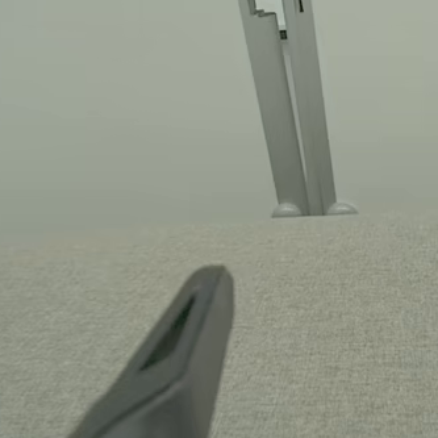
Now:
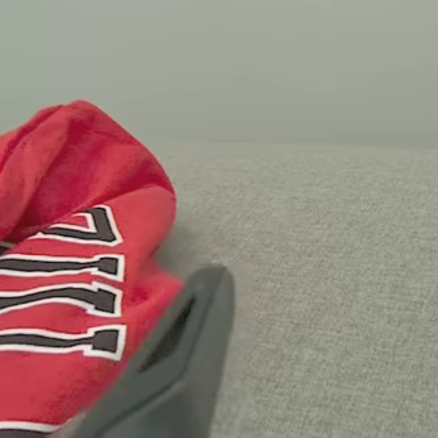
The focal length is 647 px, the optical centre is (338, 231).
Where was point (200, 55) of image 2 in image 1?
[36, 162]
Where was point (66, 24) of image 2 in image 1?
out of view
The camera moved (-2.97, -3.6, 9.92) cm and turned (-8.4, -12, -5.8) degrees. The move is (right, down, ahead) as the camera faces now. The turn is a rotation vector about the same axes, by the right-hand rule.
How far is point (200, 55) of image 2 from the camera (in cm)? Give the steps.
Same point in image 1: (36, 162)
Lens distortion: small
Corrected for the turn = (36, 162) rotated by (8.4, 12, 5.8) degrees = (195, 49)
Disparity in y = 49 - 55 = -6 px, too small to triangulate
Estimated depth: about 76.2 cm
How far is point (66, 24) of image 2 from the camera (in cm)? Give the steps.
Same point in image 1: out of view, so can't triangulate
Estimated depth: about 80.6 cm
